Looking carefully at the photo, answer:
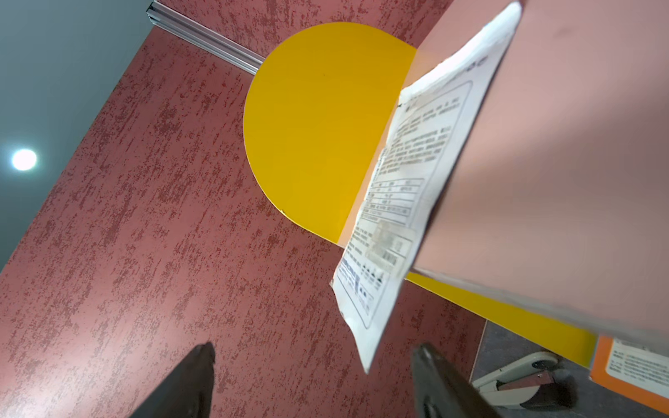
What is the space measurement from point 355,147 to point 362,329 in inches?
6.81

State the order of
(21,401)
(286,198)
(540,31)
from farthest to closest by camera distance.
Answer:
(21,401) > (286,198) > (540,31)

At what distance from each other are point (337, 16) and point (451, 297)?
0.416 metres

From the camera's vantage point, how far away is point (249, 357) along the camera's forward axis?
22.52 inches

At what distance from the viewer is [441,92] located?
0.148m

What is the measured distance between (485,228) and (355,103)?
21.3 cm

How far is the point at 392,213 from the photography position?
14.5 centimetres

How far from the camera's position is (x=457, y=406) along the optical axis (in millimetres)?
72

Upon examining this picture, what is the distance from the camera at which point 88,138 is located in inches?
21.64

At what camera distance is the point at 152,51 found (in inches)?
23.58

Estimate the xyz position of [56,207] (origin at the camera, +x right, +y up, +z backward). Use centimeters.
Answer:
(-57.5, 0.2, -52.3)

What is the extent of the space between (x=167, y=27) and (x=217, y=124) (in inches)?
9.42

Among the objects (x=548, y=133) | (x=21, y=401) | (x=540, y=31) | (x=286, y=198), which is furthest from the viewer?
(x=21, y=401)

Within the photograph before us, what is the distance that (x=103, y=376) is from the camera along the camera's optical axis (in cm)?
51.2

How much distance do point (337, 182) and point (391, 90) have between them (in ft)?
0.330

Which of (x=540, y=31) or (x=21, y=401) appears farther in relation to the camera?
(x=21, y=401)

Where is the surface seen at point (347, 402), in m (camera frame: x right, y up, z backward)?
(0.024, -0.377, -0.603)

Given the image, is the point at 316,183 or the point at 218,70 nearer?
the point at 316,183

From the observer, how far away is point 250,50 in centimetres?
61.8

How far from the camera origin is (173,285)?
1.827ft

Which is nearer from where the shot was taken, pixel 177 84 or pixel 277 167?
pixel 277 167

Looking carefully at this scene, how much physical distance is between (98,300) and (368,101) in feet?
2.061

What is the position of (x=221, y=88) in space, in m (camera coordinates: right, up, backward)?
(-0.266, 0.265, -0.625)
